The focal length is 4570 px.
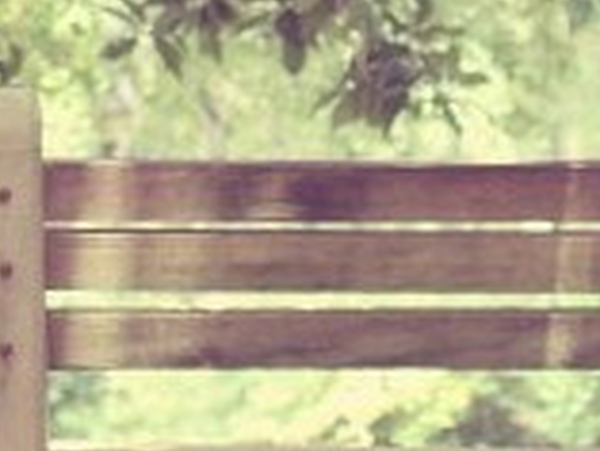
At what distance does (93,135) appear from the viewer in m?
42.2

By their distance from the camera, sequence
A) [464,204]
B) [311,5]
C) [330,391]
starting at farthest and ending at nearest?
[330,391] > [311,5] > [464,204]

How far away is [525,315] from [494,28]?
22.3 meters

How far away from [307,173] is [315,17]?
7.12 meters

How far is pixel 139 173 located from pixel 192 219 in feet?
0.37

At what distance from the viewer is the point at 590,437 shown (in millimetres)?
33778

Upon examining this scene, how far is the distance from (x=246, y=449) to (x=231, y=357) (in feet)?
0.58

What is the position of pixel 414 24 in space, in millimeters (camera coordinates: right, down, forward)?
(398, -697, 15882)

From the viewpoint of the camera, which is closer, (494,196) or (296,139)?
(494,196)

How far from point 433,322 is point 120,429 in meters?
29.9

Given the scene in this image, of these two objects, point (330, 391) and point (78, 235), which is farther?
point (330, 391)

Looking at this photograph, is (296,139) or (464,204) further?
(296,139)

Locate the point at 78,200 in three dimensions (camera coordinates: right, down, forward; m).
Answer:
(-0.35, -0.04, 7.23)

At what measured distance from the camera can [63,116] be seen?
30.2 m

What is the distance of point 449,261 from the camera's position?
7.13 m

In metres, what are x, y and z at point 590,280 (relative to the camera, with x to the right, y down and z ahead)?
(0.46, 0.09, 7.20)

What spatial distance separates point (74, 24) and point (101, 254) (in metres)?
16.7

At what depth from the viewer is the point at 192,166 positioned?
7.22 metres

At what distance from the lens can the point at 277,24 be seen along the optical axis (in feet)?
46.3

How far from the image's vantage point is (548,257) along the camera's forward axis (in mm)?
7163

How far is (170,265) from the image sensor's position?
23.6ft

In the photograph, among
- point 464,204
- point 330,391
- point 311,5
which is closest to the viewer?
point 464,204

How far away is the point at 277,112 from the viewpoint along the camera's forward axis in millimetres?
33259
